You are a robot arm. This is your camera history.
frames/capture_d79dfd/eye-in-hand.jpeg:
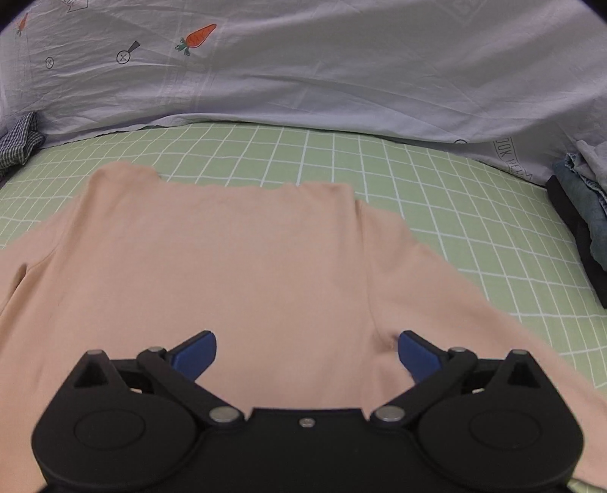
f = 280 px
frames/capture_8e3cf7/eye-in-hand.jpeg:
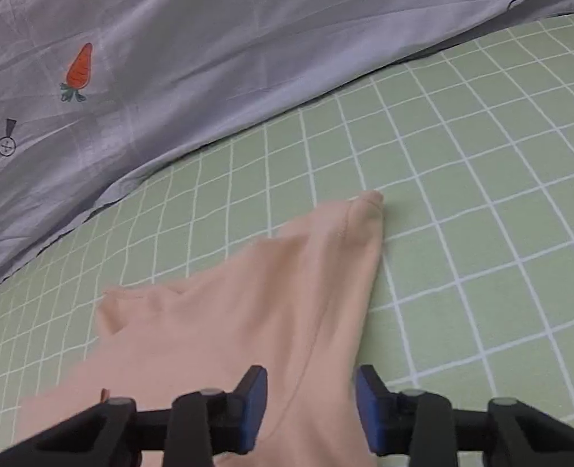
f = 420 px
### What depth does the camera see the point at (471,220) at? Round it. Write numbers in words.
twenty-four centimetres

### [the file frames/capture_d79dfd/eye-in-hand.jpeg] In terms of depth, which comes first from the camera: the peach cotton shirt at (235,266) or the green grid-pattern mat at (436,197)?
the peach cotton shirt

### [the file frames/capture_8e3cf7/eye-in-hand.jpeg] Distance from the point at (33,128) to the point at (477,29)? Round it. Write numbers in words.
forty-nine centimetres

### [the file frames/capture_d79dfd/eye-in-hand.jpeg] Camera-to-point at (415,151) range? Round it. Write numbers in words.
thirty-nine centimetres

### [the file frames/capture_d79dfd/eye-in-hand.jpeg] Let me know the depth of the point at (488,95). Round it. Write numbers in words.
thirty-three centimetres

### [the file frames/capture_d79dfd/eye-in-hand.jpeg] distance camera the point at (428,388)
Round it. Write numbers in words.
six centimetres

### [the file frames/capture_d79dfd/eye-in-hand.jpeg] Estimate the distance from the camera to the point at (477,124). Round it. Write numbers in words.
thirty-six centimetres

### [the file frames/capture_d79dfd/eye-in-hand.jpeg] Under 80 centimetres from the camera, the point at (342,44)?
yep

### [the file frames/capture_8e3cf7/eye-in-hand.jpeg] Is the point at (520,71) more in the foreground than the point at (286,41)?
yep

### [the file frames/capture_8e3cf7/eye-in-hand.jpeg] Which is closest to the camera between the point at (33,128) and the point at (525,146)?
the point at (525,146)

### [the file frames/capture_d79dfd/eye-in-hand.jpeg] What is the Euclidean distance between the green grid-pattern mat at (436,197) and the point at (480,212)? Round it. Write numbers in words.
seven centimetres

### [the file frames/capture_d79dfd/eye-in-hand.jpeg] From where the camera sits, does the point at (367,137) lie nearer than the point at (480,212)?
nope

